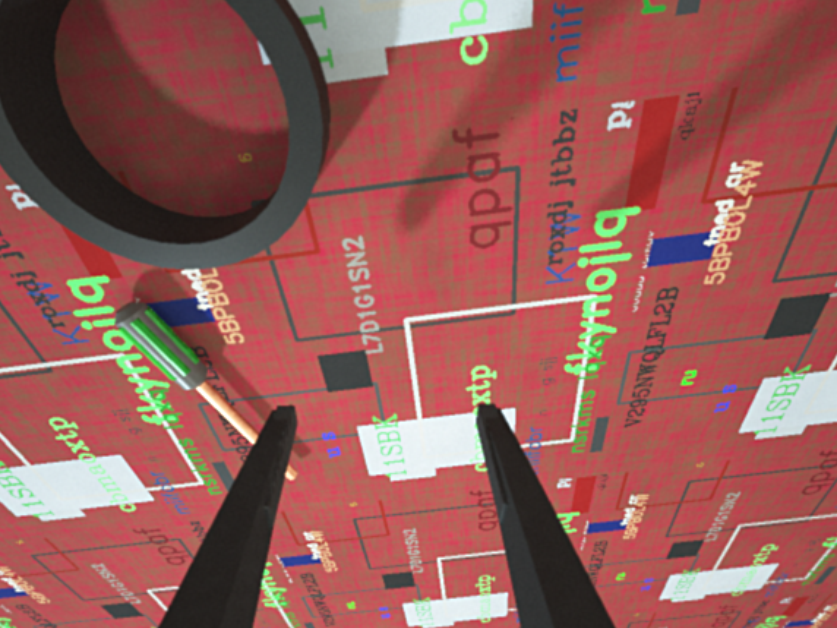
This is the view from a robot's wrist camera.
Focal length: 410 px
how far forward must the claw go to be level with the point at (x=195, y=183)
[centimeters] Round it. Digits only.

4

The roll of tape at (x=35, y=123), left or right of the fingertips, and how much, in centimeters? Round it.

10 to the left

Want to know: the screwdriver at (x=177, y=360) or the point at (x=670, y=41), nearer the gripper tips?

screwdriver at (x=177, y=360)

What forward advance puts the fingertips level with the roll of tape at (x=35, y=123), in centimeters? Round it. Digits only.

3

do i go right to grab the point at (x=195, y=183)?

No.

